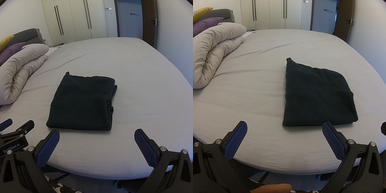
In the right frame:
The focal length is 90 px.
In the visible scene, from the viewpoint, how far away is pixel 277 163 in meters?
0.159

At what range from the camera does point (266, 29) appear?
1796mm

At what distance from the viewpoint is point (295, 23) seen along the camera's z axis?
67.57 inches

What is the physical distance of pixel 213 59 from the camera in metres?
0.311

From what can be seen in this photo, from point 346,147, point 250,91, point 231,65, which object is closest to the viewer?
point 346,147

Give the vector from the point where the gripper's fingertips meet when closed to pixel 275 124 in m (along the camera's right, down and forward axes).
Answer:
(-0.028, 0.035, 0.090)

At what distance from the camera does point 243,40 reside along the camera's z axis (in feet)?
2.135

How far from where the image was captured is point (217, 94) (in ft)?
0.850

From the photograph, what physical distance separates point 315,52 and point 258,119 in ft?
1.441

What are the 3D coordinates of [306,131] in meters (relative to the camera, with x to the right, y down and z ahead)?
(0.042, 0.084, 0.211)

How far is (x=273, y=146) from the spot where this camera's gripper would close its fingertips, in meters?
0.099

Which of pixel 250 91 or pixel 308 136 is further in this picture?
pixel 250 91

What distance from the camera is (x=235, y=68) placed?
34.9 cm

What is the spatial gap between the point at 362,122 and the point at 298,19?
2382 mm

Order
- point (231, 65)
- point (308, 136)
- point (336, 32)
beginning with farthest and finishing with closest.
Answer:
point (336, 32)
point (231, 65)
point (308, 136)

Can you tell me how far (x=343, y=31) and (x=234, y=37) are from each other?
261.5cm

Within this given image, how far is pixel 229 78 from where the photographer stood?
31.3 cm

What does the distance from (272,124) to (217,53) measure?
0.465 m

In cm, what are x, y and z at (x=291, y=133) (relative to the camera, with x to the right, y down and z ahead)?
(0.6, 8.8, 20.7)

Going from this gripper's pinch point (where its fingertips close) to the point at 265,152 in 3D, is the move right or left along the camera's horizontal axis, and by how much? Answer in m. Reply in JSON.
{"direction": "left", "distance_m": 0.046}

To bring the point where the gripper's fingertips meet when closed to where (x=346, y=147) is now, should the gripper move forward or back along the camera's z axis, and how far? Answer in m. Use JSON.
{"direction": "back", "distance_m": 0.070}

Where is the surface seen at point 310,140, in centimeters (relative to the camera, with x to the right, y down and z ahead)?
(5.0, 10.4, 19.5)

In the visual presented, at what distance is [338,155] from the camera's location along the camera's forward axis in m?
0.068

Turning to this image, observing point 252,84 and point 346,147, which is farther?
point 252,84

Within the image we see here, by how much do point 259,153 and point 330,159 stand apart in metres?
0.163

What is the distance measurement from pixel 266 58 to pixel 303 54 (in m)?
0.190

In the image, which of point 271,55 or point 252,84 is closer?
point 252,84
